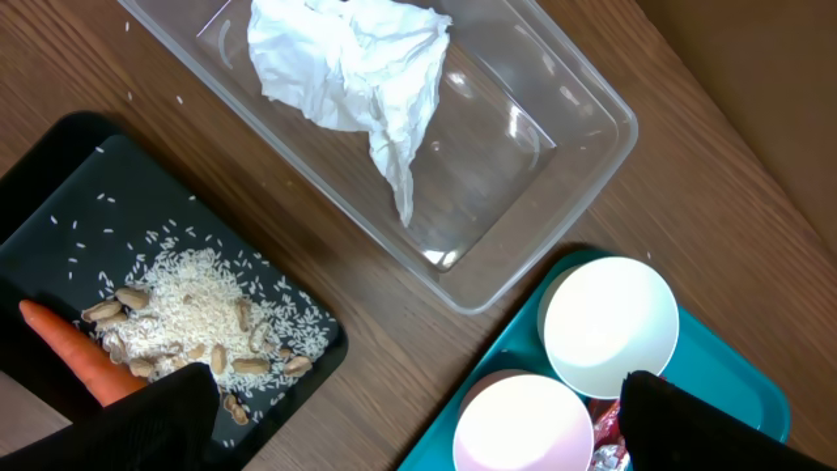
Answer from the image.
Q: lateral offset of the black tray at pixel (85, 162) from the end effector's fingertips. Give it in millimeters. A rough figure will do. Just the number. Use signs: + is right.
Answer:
-268
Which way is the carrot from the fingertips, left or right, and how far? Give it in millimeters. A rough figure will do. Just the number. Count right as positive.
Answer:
-240
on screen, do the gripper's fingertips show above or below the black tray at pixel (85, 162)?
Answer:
below
